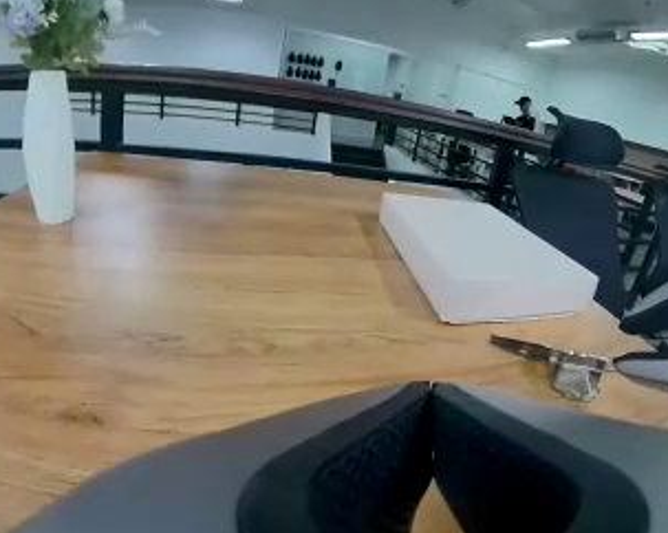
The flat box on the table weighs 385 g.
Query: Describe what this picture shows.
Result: A gripper's dark jaws reach over a wooden table holding a flower vase, a flat white box and a small metallic object, with a railing, office chairs and a person in the room beyond.
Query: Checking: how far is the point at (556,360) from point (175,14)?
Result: 6.761m.
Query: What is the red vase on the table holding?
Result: Flowers, but the vase is white.
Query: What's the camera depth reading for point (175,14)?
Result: 4.644m.
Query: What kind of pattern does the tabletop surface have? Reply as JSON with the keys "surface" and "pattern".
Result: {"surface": "tabletop", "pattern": "wood grain"}
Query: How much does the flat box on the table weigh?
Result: The flat box weighs 385 g.
